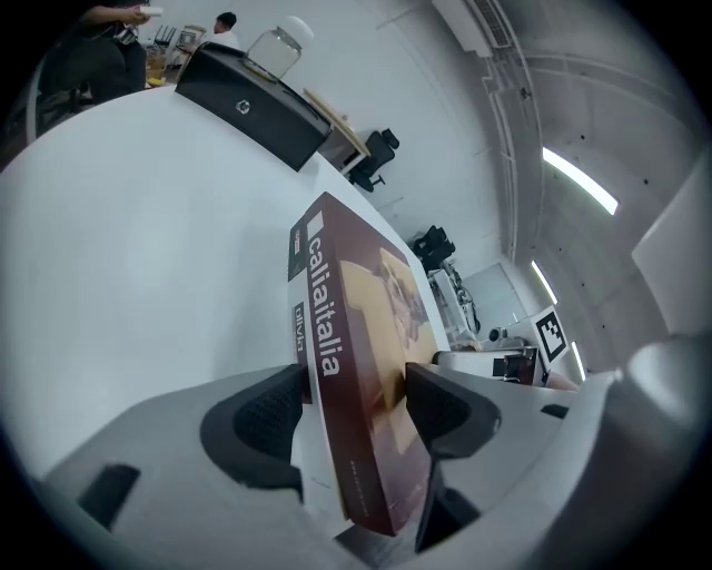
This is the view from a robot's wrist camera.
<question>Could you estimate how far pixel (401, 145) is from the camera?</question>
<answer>2.254 metres</answer>
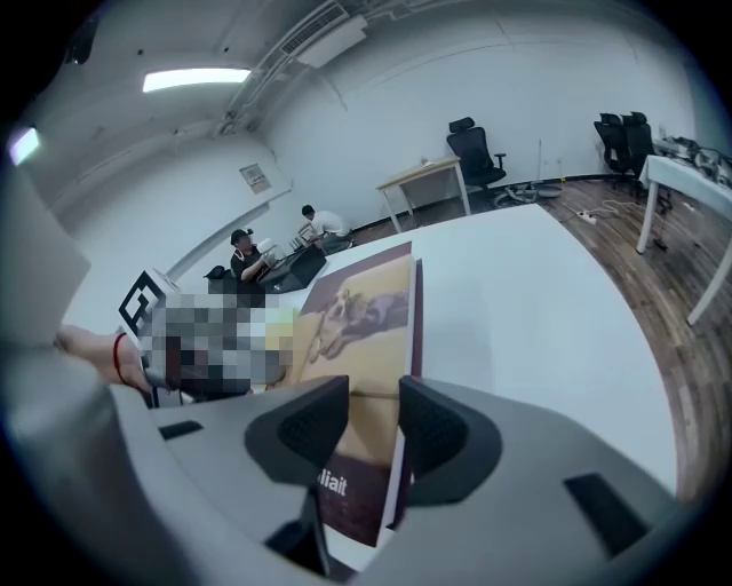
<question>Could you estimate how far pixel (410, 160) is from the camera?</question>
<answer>2.291 metres</answer>
